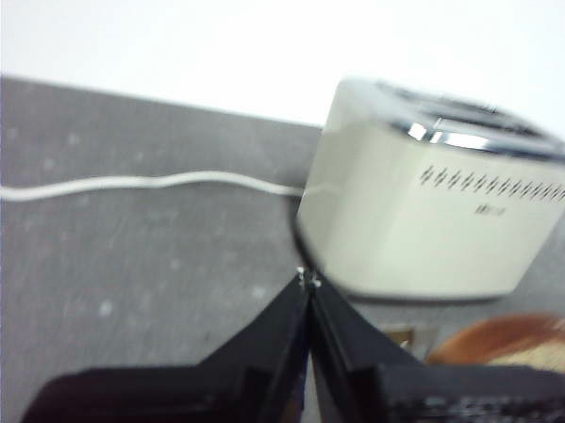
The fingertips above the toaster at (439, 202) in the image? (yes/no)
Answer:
no
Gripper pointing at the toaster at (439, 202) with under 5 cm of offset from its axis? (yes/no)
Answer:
no
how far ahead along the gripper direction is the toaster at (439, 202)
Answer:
21.9 cm
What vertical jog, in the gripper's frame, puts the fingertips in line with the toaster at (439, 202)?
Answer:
down: 5.7 cm
